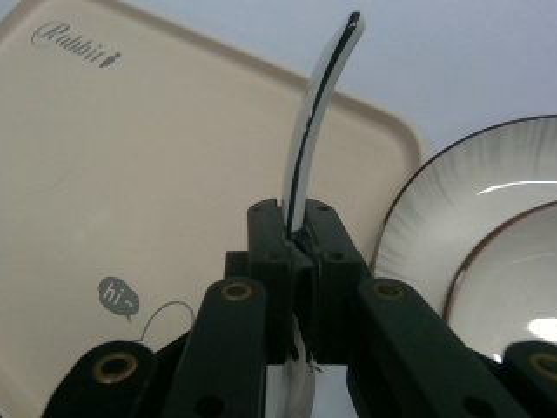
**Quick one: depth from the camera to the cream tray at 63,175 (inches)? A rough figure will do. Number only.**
10

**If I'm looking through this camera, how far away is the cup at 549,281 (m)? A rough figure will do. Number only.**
0.17

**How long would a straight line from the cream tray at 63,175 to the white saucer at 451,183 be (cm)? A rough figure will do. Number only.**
25

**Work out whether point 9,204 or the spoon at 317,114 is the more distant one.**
point 9,204

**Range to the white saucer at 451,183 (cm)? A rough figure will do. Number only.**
20

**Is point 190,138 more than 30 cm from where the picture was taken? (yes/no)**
No.

